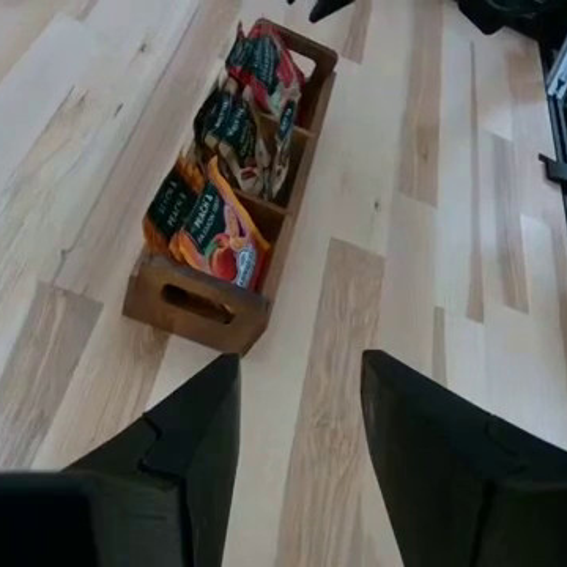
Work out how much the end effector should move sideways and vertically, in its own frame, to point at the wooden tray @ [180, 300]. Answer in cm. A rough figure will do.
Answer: left by 5, down by 5
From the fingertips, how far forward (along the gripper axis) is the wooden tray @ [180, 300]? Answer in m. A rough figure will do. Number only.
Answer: 0.17
